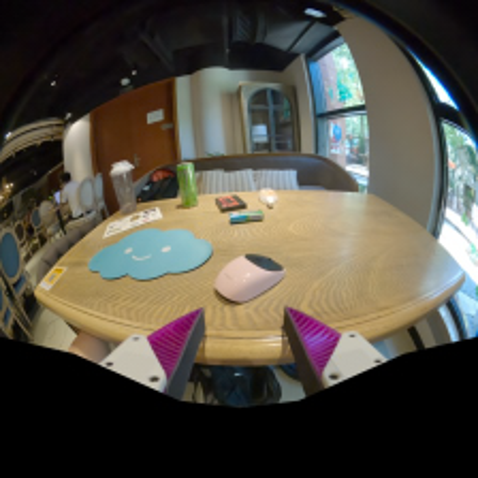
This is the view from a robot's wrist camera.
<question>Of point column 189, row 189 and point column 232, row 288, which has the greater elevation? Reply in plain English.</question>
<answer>It's point column 189, row 189.</answer>
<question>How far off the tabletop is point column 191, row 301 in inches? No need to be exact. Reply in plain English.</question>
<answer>Its height is 0 inches.</answer>
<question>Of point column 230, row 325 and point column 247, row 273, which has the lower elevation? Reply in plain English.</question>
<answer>Point column 230, row 325 is lower.</answer>
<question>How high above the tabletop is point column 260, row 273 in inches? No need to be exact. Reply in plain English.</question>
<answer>Its height is 1 inch.</answer>
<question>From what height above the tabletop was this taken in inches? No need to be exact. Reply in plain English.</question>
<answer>The camera is at 7 inches.</answer>
